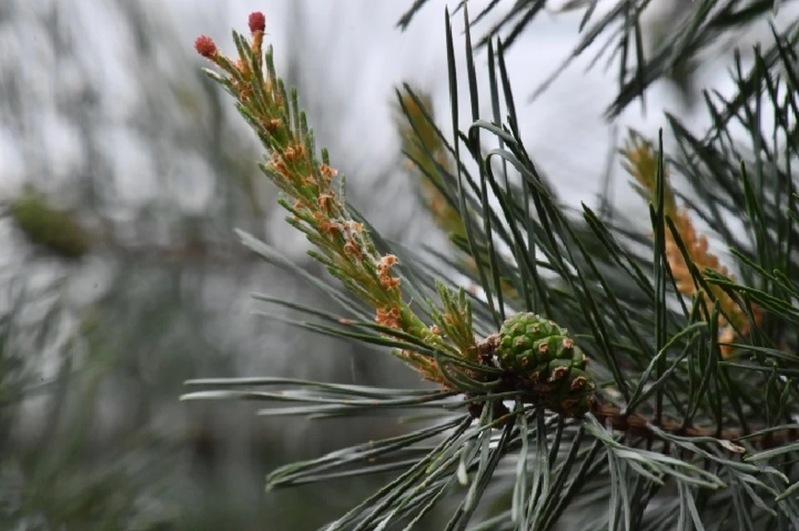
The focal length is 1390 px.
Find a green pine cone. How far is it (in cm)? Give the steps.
Position in the image: (546, 362)
Edges: (506, 320), (588, 407)
Size in the image = √((588 - 506)² + (407 - 320)²) = 120 px
True size ≈ 2.8 cm
Distance = focal length × true size / size in the image = 1390 × 2.8 / 120 = 32.4 cm
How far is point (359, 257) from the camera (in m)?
0.325
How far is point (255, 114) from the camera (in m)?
0.323
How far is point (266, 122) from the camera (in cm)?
32.3
